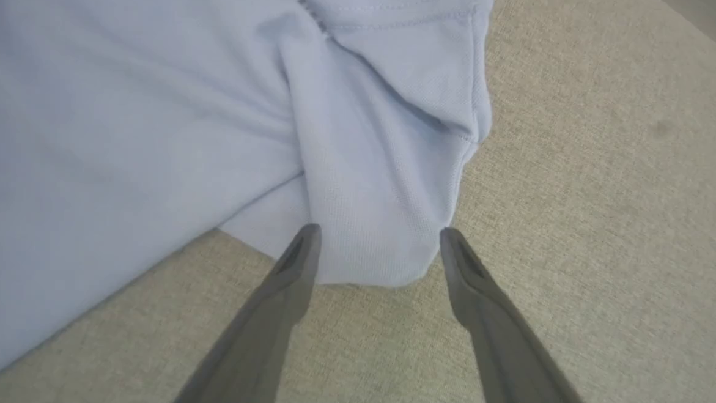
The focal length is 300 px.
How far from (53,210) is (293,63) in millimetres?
110

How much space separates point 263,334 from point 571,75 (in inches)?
7.75

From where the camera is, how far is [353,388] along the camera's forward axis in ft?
0.422

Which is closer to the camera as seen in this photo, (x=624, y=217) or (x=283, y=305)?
(x=283, y=305)

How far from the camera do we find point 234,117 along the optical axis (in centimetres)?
12.2

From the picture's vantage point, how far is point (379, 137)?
0.417 ft

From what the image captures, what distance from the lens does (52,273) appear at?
0.384 feet

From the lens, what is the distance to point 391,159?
12.5 centimetres

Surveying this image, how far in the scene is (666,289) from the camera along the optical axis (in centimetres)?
15.2

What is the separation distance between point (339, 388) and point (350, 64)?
13.9cm

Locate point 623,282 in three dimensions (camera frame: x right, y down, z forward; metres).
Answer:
(0.138, 0.042, 0.148)

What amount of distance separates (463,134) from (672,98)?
0.529ft

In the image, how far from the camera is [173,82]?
12.1 cm

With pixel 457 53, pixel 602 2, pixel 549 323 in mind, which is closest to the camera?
pixel 457 53

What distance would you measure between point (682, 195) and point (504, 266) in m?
0.125

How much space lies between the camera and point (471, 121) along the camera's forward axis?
118mm

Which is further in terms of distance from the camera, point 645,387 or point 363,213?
point 645,387

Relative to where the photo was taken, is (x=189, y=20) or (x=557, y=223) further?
(x=557, y=223)

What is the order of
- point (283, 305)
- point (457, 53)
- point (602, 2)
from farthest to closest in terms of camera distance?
1. point (602, 2)
2. point (457, 53)
3. point (283, 305)

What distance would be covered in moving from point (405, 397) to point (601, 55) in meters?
0.214

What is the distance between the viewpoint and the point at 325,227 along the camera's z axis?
119 mm

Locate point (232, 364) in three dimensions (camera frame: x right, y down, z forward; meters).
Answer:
(-0.025, 0.032, 0.060)

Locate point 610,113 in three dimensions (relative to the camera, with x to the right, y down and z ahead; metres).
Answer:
(0.142, -0.050, 0.162)
